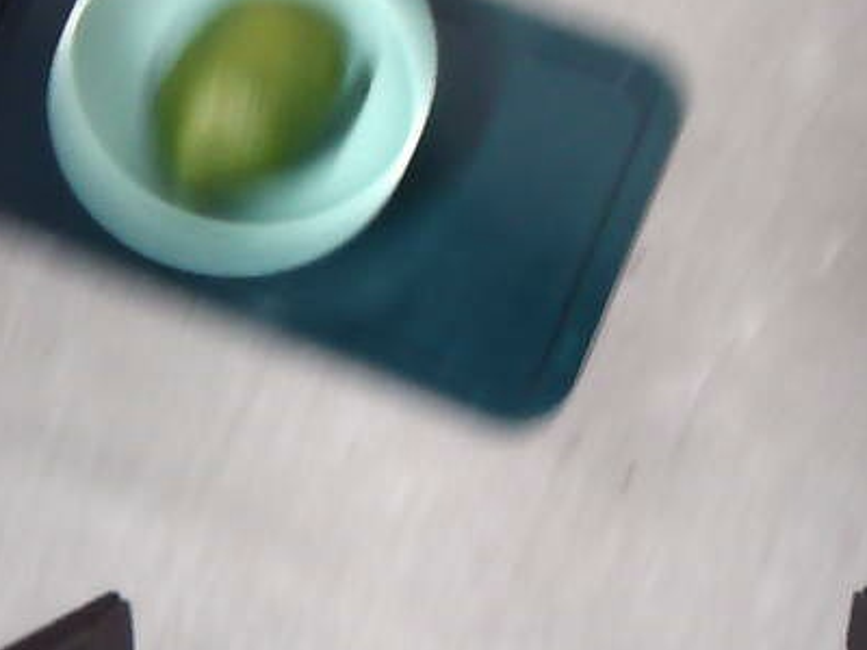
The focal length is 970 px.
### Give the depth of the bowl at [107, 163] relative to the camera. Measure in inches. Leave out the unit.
12.9

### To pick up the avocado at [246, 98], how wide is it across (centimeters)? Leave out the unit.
5.6

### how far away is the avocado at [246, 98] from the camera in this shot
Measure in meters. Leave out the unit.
0.330

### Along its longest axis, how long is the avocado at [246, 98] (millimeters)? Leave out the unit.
81

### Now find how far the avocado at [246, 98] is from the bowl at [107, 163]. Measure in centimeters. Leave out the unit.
5.1

